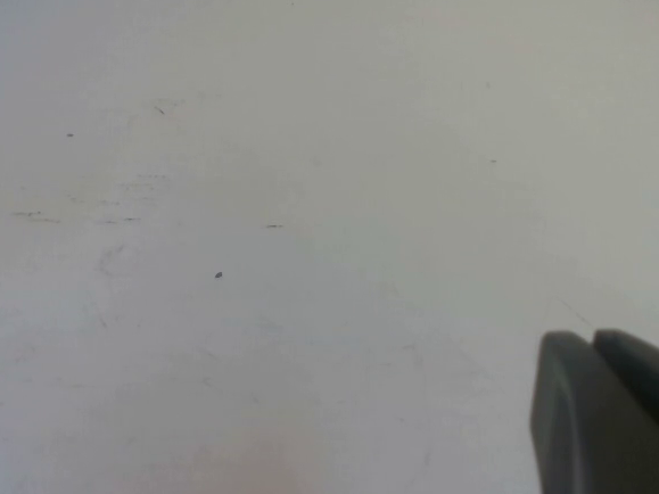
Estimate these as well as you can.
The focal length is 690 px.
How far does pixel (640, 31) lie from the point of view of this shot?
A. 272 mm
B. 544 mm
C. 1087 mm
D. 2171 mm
B
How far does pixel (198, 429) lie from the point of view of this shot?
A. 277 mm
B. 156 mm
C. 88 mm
A
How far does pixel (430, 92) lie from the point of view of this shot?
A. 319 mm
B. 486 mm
B
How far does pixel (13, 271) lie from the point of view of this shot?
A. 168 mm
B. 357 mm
B
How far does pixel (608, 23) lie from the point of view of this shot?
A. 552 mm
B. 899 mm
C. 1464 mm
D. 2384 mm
A
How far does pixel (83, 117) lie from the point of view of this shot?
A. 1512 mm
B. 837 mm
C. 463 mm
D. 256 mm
C
